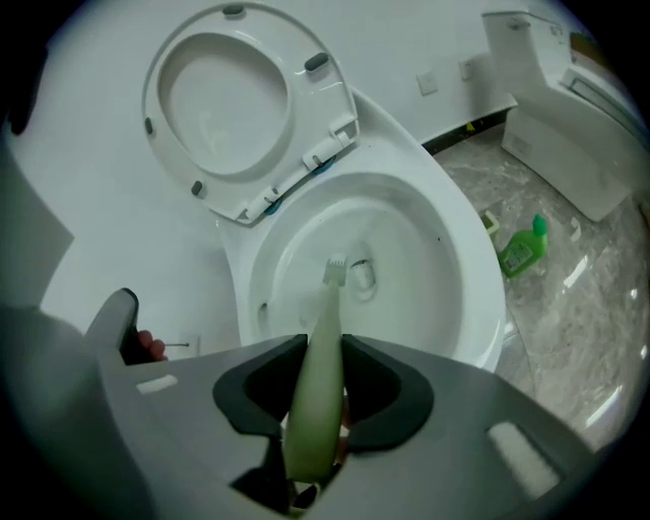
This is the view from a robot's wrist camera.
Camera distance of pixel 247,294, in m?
0.269 meters

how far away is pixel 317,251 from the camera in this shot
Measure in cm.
33.0 centimeters

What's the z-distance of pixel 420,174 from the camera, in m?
0.151 meters

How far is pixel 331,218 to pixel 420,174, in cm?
19.3 centimeters

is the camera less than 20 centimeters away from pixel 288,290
Nope

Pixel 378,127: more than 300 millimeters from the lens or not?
Nope

